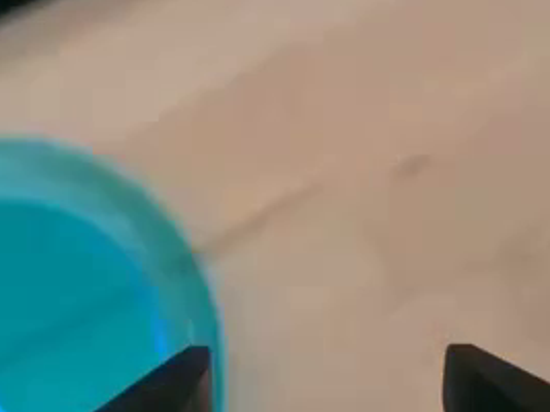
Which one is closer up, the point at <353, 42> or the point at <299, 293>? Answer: point at <299, 293>
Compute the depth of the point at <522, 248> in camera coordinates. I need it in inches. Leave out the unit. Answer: 8.3
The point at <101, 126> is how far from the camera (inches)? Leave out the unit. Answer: 9.2
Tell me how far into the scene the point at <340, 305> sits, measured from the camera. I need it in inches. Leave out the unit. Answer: 8.1
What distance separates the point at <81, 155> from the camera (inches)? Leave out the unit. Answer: 9.0
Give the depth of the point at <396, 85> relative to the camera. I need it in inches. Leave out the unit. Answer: 9.3
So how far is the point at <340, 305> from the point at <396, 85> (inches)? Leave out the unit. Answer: 3.2
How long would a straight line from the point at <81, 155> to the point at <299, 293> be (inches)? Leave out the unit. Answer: 3.5
